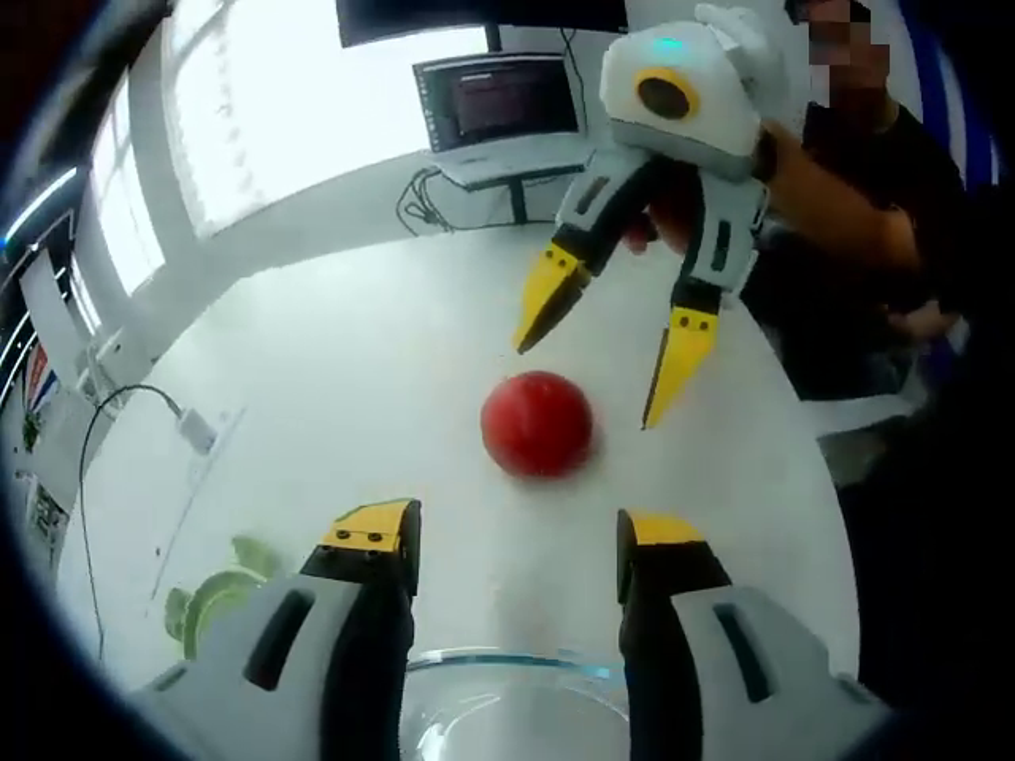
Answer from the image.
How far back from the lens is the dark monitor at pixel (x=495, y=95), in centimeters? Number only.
55
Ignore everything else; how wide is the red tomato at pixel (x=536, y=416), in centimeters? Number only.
7
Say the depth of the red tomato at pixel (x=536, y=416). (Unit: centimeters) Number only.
19
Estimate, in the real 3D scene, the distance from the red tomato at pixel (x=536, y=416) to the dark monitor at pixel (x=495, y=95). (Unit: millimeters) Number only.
724
